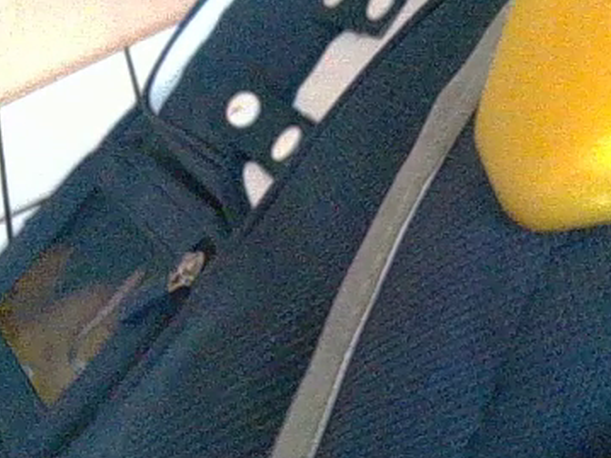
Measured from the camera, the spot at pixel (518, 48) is 6.7 cm away.
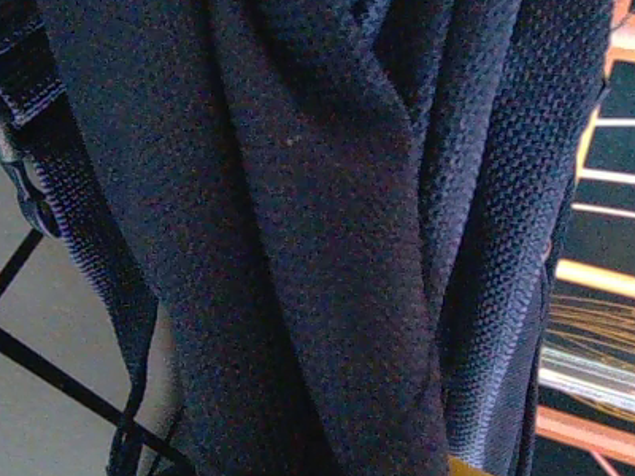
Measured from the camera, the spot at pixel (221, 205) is 6.5 cm away.
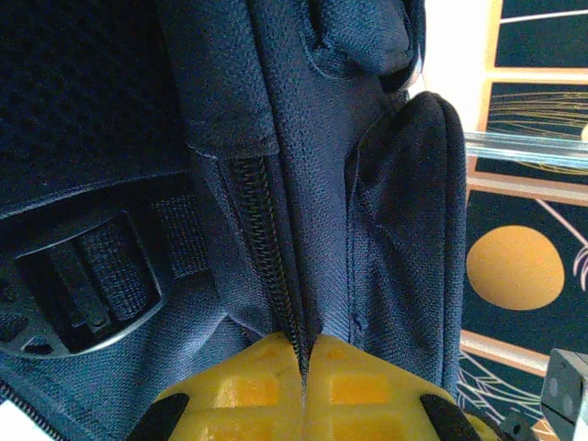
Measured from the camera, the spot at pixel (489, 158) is 81.4 cm away.
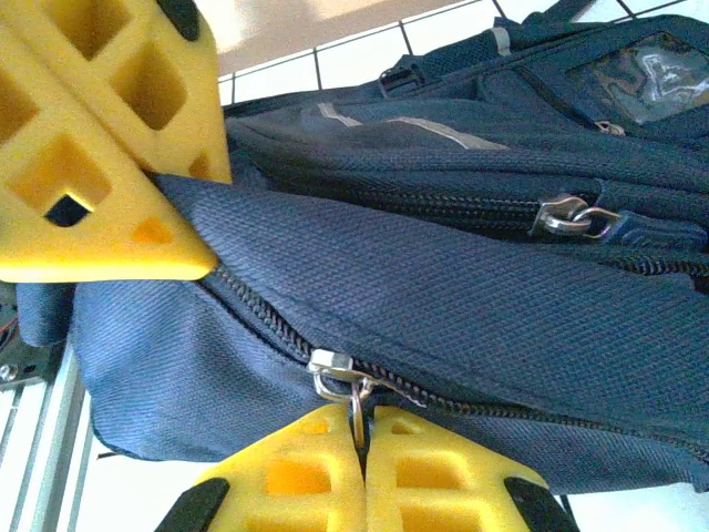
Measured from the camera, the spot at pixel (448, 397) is 7.6 cm away.
